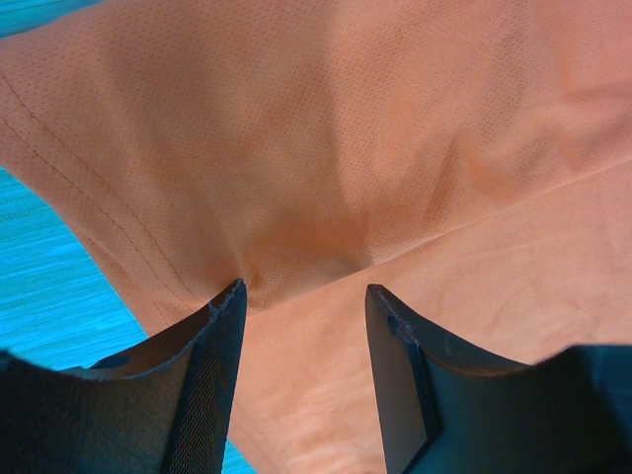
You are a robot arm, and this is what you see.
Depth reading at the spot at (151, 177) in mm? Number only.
128
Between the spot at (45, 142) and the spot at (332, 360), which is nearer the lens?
spot at (45, 142)
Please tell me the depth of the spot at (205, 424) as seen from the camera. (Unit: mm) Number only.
89
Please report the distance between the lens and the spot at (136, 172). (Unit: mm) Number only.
126
